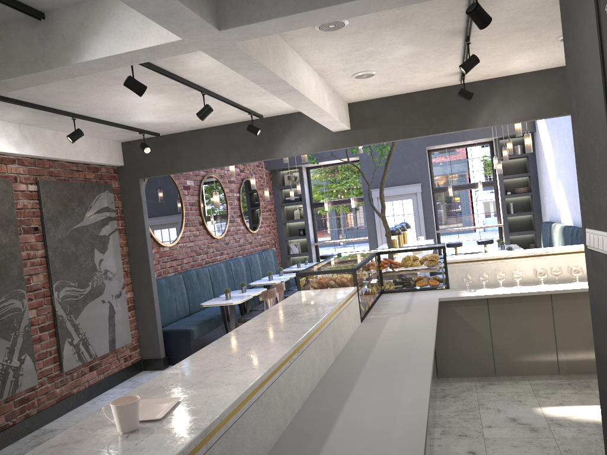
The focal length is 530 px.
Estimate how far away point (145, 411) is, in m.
1.710
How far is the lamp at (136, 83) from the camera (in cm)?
361.0
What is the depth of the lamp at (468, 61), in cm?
406.3
